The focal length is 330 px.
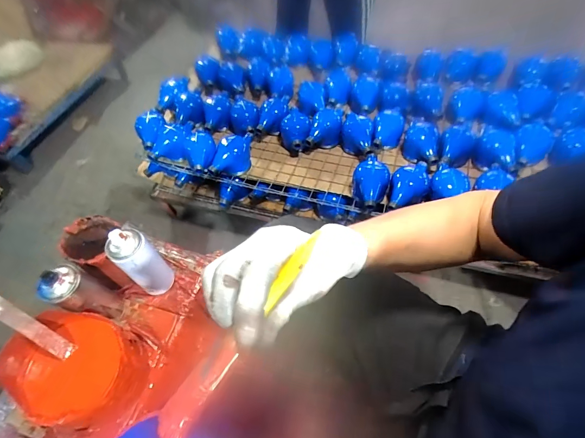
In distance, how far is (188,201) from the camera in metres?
0.968

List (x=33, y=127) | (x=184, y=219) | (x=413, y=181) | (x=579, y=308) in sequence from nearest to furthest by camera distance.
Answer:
(x=579, y=308), (x=413, y=181), (x=184, y=219), (x=33, y=127)

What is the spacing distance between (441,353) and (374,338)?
89 mm

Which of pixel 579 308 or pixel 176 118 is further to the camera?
pixel 176 118

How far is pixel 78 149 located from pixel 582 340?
1.464m

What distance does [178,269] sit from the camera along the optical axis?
2.327 feet

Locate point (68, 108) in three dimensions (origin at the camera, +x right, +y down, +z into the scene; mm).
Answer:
(-875, -431, 1305)

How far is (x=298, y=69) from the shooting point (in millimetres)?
1068

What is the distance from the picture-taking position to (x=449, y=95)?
3.037ft

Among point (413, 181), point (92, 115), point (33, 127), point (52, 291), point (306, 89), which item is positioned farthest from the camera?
point (92, 115)

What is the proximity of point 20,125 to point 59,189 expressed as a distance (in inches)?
11.03

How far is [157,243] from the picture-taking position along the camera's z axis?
76.2 cm

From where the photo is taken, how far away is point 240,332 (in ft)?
0.735

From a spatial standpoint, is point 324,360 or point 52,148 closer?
point 324,360

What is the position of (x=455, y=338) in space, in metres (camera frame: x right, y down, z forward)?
(0.218, 0.161, 0.449)

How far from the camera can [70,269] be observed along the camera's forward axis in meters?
0.533

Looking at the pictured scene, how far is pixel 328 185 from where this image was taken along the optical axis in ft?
2.684

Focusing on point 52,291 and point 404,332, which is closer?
point 404,332

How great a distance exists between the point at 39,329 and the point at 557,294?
66.0 cm

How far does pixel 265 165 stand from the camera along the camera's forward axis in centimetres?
87.7

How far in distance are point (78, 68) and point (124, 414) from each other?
4.768 ft

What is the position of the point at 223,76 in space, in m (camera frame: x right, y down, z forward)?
(-0.215, -0.447, 1.051)

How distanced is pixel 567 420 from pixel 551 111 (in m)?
0.827
